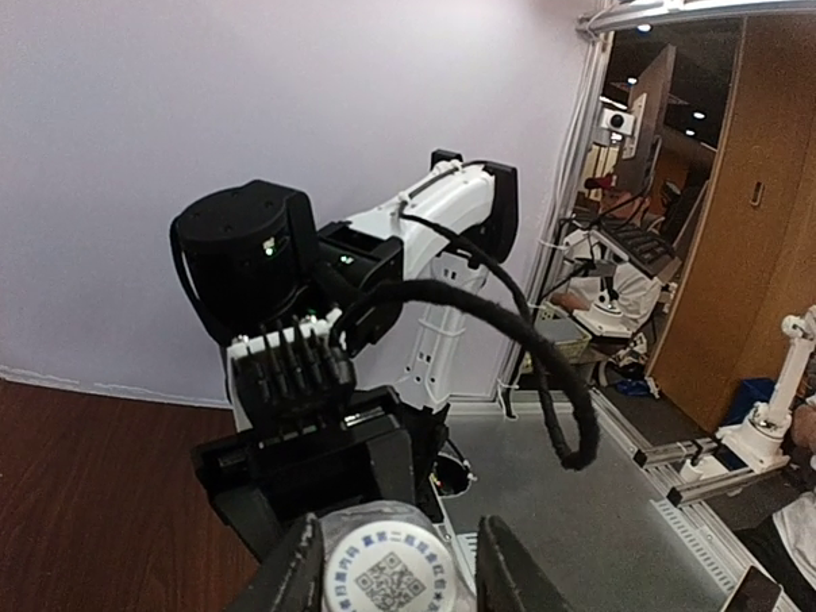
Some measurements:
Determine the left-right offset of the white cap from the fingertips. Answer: Left by 2 millimeters.
